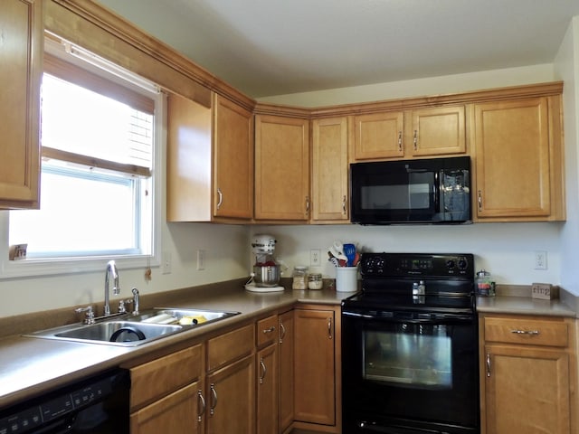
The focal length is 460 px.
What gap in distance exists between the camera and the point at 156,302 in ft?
8.14

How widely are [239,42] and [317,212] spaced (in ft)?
4.00

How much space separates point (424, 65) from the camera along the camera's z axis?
119 inches

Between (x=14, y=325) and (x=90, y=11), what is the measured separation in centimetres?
123

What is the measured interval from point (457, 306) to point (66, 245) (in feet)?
6.86

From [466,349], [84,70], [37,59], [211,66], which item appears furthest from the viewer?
[211,66]

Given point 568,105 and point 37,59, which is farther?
point 568,105

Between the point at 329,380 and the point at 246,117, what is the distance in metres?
1.75

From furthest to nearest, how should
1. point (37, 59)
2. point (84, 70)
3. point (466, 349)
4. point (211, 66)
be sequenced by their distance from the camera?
point (211, 66) > point (466, 349) > point (84, 70) > point (37, 59)

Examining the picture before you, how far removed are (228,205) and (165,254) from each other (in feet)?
1.52

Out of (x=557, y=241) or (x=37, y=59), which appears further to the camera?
(x=557, y=241)

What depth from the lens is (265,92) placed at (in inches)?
141

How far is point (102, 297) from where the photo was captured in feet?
7.04

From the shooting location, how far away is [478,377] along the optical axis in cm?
249

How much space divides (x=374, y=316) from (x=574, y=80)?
1.68 metres

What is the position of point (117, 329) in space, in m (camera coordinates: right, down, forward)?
(-0.77, 0.50, 2.04)

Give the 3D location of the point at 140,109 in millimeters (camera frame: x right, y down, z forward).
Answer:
(-800, -576, 2457)

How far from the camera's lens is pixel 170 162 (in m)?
2.66

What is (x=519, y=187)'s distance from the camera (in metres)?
2.75

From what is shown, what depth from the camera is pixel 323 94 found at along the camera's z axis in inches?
139

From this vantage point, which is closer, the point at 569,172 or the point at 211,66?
the point at 569,172

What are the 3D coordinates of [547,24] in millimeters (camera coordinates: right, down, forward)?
(1389, -1034, 2457)

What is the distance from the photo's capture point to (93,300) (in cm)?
209
